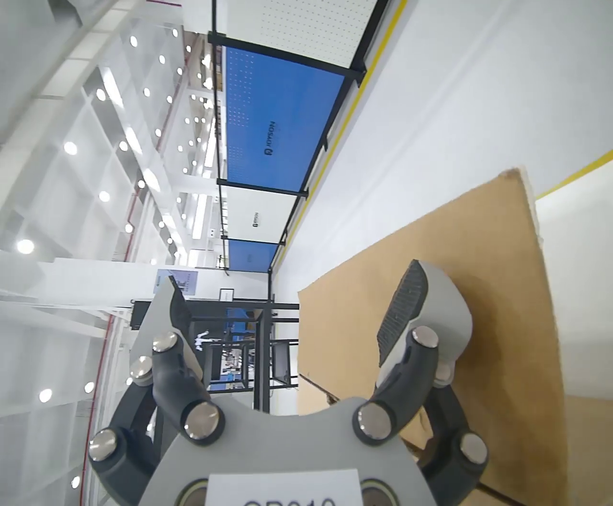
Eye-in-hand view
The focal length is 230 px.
Prompt: Check whether the distance from the camera to the spot at column 180, row 363 is below 2.3 inches.
Response: No.

Prompt: What's the distance from my viewpoint to the spot at column 286, row 459? In inches, please. Digits only.
Response: 2.1

Prompt: I'd like the distance from the camera to the spot at column 440, row 448. In inches, please. Digits only.
Response: 2.8

Prompt: Is the gap between the camera and the spot at column 230, row 436 smaller than 1 inch?
Response: No.

Prompt: Please report the distance between the lens and the spot at column 445, row 457. In inches, please. Digits only.
Response: 2.6

Prompt: Say the depth of the spot at column 455, row 418. In inches, please. Digits only.
Response: 2.9

